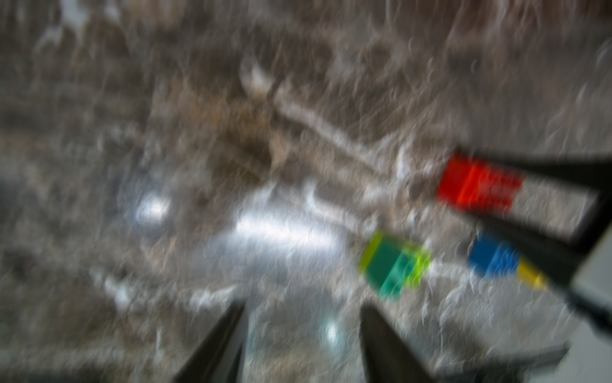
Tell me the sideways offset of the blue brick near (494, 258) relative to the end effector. From here, 18.6 cm right.
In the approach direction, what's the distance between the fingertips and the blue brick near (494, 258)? About 9.6 cm.
